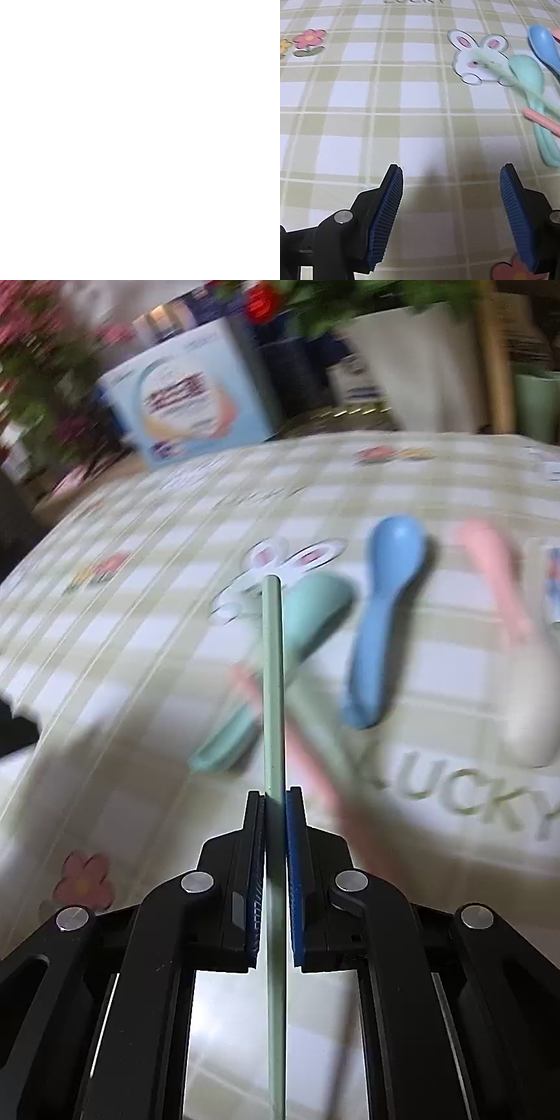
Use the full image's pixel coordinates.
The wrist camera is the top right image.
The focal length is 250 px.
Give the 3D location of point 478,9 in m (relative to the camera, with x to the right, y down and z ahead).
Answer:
(0.083, -0.189, 0.321)

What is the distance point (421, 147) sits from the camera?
0.652ft

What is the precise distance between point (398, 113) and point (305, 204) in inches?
4.28

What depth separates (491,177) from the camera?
187 mm

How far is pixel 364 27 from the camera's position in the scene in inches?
11.00

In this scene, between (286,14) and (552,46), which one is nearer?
(552,46)

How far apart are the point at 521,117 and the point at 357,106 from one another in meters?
0.15

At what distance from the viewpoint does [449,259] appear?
0.507ft

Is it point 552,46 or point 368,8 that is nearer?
point 552,46

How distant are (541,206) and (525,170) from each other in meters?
0.11

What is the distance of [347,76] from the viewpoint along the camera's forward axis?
235 mm

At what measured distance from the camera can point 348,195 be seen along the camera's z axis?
0.17 metres

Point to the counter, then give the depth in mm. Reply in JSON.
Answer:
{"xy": [330, 99], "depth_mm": 219}

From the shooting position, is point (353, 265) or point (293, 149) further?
point (293, 149)

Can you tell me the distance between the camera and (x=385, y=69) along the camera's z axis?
0.24 metres

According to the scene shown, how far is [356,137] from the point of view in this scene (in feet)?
0.66

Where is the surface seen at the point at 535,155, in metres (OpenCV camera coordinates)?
(0.098, 0.015, 0.199)

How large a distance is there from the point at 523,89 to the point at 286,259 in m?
0.24
